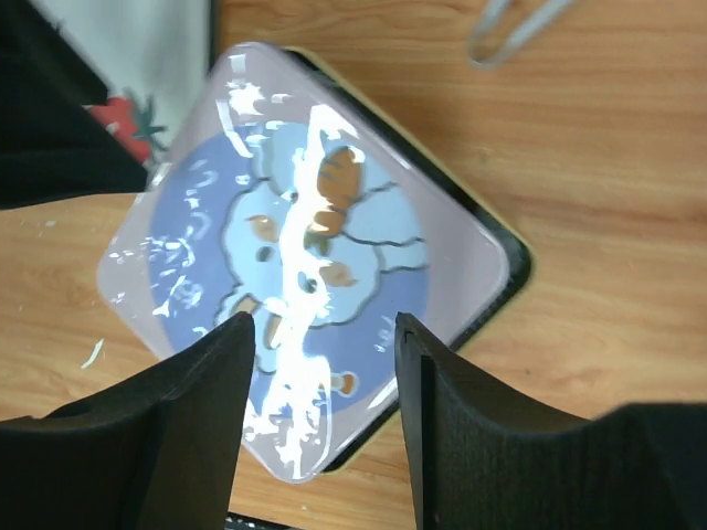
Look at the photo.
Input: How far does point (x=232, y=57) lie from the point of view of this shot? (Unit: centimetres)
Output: 23.5 centimetres.
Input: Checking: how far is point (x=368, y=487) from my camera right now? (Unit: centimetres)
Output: Maybe 33.9 centimetres.
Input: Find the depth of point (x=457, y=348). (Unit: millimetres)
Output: 246 millimetres or so.
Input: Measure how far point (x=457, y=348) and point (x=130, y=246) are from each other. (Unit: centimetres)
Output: They're about 19.4 centimetres apart.
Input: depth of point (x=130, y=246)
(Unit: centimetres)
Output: 27.5 centimetres from the camera.
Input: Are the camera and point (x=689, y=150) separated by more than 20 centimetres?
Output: Yep.
